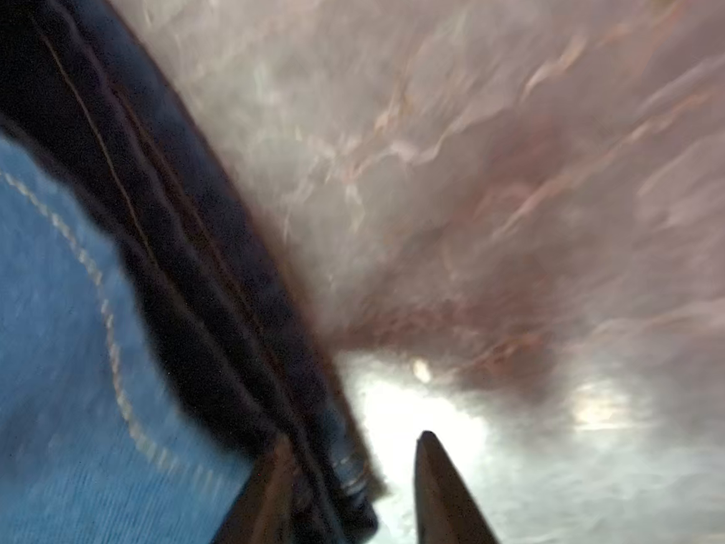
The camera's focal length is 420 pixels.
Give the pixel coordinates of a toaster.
I'd need a view that shows the toaster, and this one doesn't.
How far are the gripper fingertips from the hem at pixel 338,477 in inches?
Around 1.4 inches to the hem at pixel 338,477.
